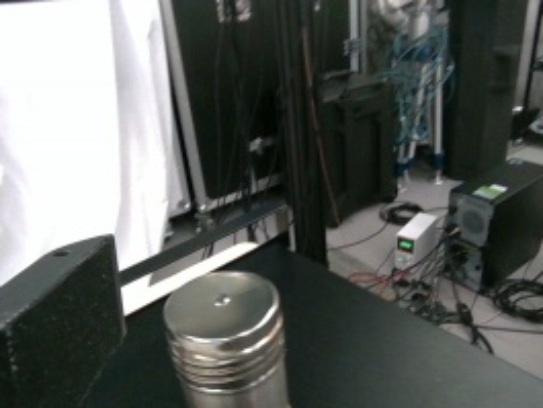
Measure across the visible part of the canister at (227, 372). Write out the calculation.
True size ≈ 3.8 cm
Edges: (178, 378), (286, 366)
Size in the image = √((286 - 178)² + (378 - 366)²) = 109 px
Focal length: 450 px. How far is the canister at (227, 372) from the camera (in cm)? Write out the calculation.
Depth = focal length · true size / size in the image = 450 · 3.8 / 109 = 15.7 cm
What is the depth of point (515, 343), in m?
1.341
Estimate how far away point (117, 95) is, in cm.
154.6
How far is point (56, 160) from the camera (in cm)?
150.5
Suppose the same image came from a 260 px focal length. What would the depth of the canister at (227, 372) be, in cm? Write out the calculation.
Depth = focal length · true size / size in the image = 260 · 3.8 / 109 = 9.1 cm
